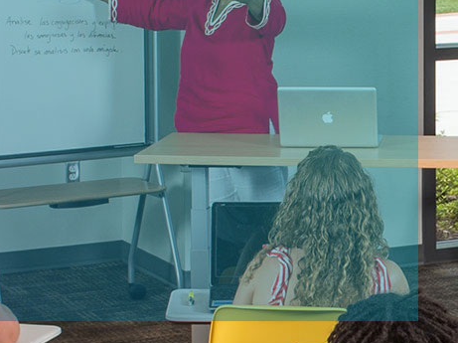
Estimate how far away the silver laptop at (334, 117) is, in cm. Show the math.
Edge pixels: (278, 117), (377, 117)
Actual size: about 19.3 cm
Size in pixels = 377 - 278 = 99 px
Focal length: about 1890 px
Distance = focal length * actual size / size in pixels = 1890 * 19.3 / 99 = 368.5 cm
